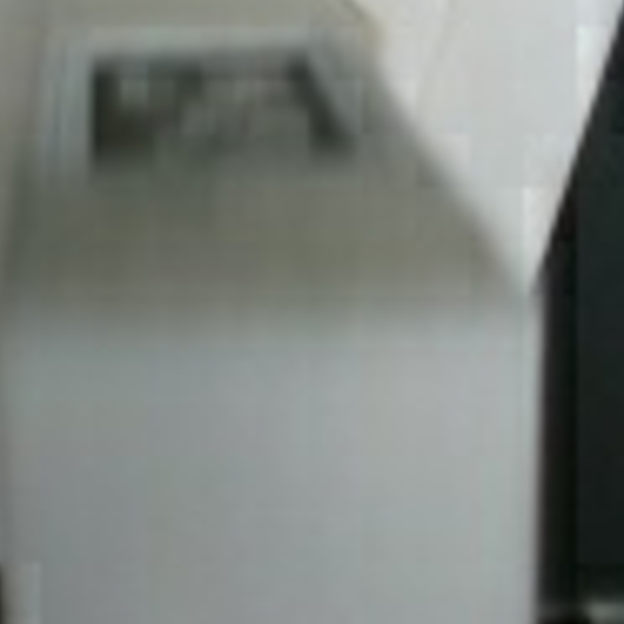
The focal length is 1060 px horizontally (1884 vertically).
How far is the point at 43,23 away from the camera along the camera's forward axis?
0.14 meters

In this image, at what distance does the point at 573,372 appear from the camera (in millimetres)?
178

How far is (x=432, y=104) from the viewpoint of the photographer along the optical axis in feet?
0.44

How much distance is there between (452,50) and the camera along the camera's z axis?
0.435 ft

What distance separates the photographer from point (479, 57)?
0.439 feet

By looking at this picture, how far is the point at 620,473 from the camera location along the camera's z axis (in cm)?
18.4

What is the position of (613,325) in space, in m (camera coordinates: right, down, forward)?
(0.047, 0.001, 0.179)

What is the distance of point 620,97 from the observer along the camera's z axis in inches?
6.79

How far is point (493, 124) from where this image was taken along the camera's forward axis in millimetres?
136

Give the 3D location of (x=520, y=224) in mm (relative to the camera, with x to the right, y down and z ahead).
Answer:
(26, -6, 139)

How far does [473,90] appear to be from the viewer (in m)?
0.13
